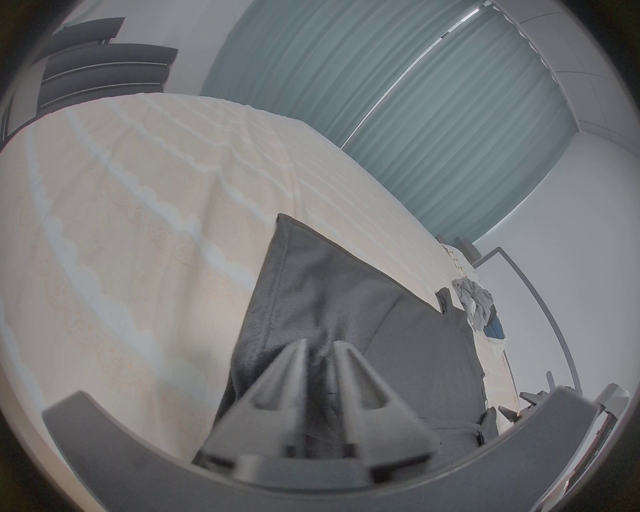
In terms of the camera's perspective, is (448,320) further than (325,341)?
Yes

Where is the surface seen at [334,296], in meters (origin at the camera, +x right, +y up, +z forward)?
(0.015, -0.037, 0.156)

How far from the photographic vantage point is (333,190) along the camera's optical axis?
35.4cm

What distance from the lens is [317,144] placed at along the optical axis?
62.4 cm

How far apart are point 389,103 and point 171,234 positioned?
65.56 inches

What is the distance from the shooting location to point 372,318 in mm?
164

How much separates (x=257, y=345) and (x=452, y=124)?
1842 millimetres

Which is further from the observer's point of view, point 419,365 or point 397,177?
point 397,177

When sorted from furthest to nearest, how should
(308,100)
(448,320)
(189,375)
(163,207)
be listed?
(308,100), (448,320), (163,207), (189,375)

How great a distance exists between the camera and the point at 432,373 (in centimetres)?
17.2

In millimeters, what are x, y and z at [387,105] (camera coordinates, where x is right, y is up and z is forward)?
(547, 1204, 1051)

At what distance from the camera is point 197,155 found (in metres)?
0.165

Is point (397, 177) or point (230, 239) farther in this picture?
point (397, 177)

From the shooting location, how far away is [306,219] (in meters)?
0.217

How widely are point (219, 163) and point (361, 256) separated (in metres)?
0.226

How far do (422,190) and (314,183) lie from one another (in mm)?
1506

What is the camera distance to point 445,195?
1.350 m

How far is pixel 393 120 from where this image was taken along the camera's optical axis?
1.109m

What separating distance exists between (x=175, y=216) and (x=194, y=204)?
2.1 centimetres

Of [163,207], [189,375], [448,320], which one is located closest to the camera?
[189,375]

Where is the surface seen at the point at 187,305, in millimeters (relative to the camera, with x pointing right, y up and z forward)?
(-77, -29, 85)

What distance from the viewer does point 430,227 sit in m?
1.561

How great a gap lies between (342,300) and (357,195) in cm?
37.3
